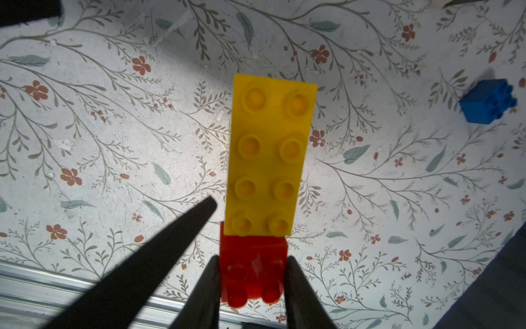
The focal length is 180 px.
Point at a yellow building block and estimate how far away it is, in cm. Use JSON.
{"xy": [270, 153], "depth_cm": 7.6}
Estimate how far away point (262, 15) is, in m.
0.161
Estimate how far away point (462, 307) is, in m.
0.335
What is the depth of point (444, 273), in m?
0.293
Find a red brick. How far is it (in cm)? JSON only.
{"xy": [253, 250], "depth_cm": 8.4}
